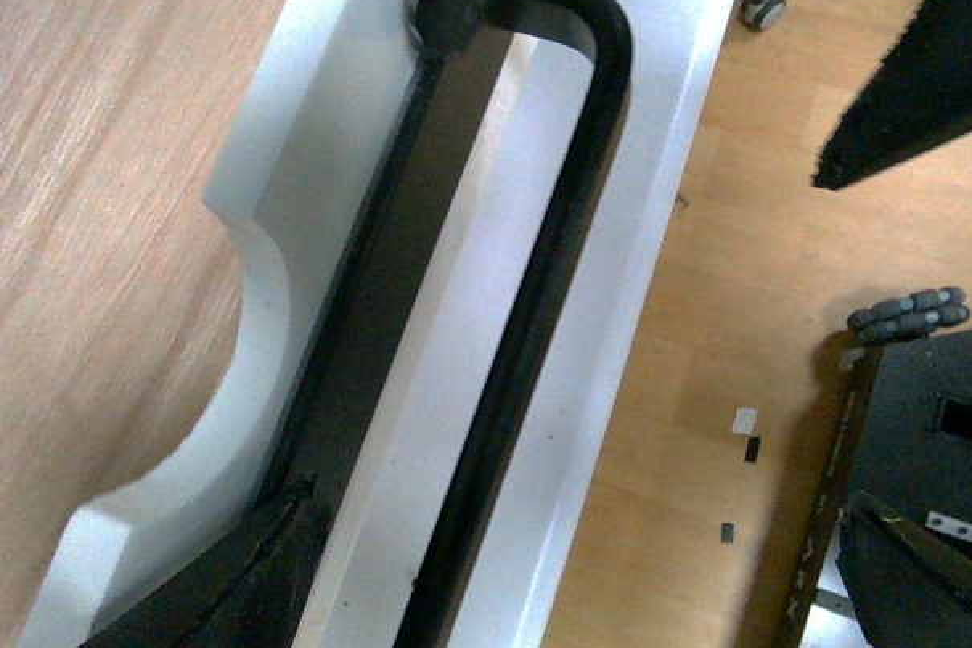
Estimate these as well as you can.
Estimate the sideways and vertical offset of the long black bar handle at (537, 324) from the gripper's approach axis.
5 mm to the left; 24 mm up
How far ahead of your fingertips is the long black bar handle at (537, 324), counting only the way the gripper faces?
9 mm
